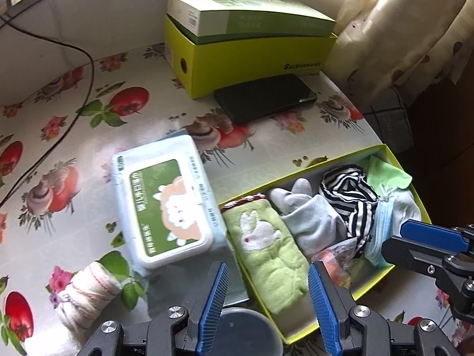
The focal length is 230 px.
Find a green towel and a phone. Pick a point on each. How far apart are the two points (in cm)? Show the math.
Green towel: pixel (267, 254), depth: about 20.9 cm
Phone: pixel (266, 98), depth: about 33.0 cm
Difference across the image: about 21.3 cm
Depth difference = 33.0 - 20.9 = 12.1 cm
Straight-line distance = sqrt(difference across the image^2 + depth difference^2) = sqrt(21.3^2 + 12.1^2) = 24.5 cm
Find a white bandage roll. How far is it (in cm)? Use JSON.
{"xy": [84, 295], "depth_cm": 15.1}
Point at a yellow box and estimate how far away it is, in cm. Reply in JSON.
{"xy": [252, 51], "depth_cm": 27.9}
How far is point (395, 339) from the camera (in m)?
0.064
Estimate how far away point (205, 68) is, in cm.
26.6
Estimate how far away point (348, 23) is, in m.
0.347
